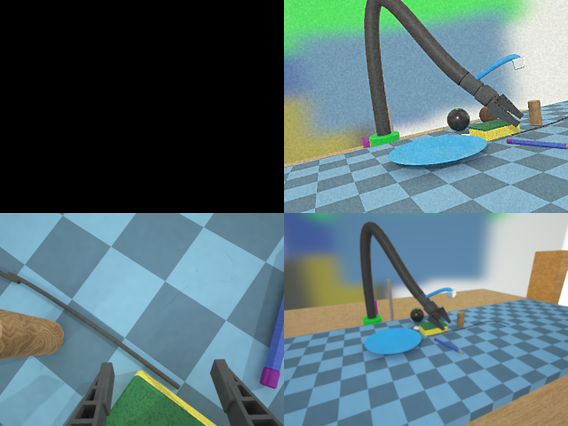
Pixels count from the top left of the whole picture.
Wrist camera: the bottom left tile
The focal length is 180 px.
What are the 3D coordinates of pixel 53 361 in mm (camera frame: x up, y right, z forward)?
(-36, -76, 153)

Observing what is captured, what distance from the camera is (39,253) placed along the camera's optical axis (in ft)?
0.554

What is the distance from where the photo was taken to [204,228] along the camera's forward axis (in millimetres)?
157

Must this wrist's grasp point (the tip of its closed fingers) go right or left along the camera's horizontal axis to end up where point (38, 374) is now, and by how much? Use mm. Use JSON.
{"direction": "left", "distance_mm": 102}

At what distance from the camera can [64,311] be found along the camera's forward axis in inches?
6.24

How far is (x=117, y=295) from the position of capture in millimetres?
156

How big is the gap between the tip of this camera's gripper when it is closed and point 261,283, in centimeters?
10.9

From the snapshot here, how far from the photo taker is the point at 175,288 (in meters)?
0.152

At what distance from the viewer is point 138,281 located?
0.156 m

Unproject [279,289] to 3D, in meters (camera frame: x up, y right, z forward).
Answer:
(0.024, 0.111, 0.144)

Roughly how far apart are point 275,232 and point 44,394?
23.7 centimetres

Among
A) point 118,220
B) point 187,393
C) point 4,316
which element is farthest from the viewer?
point 118,220

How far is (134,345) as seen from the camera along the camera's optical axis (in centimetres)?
14.9

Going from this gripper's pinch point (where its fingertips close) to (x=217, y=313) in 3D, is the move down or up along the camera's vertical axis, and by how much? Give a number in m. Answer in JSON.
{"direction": "up", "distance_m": 0.036}

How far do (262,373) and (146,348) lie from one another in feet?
0.291

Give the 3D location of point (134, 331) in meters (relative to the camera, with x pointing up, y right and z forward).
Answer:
(-0.010, -0.007, 0.150)

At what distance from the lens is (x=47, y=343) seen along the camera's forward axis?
0.436ft

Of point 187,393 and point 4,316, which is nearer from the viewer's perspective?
point 4,316

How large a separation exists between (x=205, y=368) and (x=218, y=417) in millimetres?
37

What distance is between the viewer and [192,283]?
15.1 cm

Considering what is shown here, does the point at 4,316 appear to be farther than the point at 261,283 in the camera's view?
No

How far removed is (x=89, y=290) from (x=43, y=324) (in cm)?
4.8

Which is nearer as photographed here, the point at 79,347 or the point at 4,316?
the point at 4,316

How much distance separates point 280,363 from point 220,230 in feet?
0.382

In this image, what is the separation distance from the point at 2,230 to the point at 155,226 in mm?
151

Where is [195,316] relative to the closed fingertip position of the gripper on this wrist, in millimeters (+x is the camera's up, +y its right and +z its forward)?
(33, 31, 34)

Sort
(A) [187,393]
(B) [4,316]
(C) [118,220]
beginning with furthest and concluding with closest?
1. (C) [118,220]
2. (A) [187,393]
3. (B) [4,316]
